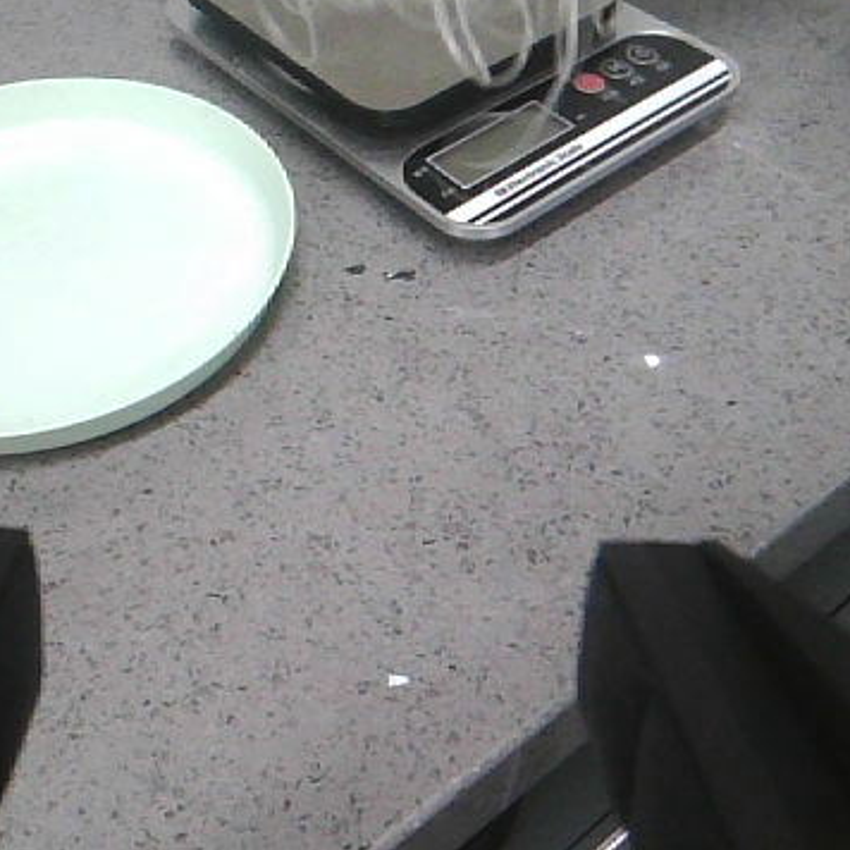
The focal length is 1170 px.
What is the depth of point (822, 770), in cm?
8.1
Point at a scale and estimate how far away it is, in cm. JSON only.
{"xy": [481, 161], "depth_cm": 41.6}
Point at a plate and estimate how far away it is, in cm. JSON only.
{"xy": [25, 263], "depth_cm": 41.7}
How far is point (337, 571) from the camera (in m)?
0.326
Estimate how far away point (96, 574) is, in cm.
33.1
